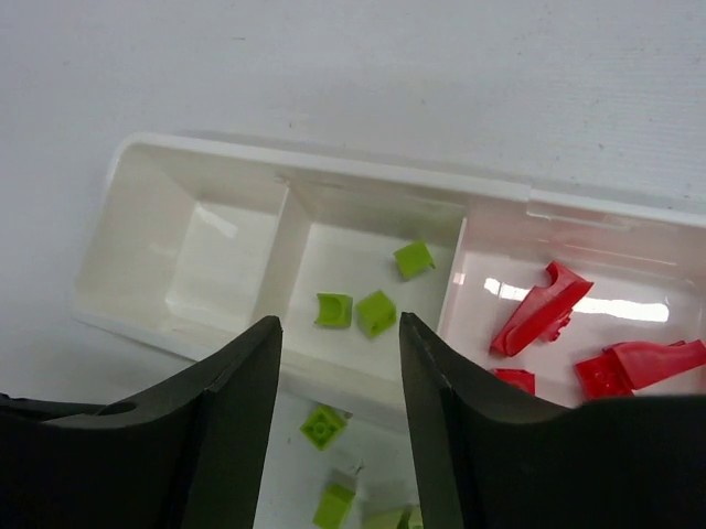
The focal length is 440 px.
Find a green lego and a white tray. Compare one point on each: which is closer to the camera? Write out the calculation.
Green lego: pixel (376, 309), depth ≈ 21.9 cm
White tray: pixel (218, 236), depth ≈ 26.2 cm
Depths: 21.9 < 26.2
Closer to the camera: green lego
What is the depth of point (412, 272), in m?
0.21
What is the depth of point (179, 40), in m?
0.31
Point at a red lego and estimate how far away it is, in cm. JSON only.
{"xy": [543, 313], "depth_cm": 17.7}
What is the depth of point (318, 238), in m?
0.24
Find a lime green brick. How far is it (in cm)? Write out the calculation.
Position in the image: (324, 424)
Edge pixels: (311, 416), (335, 438)
Apparent size = √((335 - 311)² + (438 - 416)²) = 33 px
Real size ≈ 1.6 cm
Depth = focal length · real size / apparent size = 440 · 1.6 / 33 = 21.3 cm
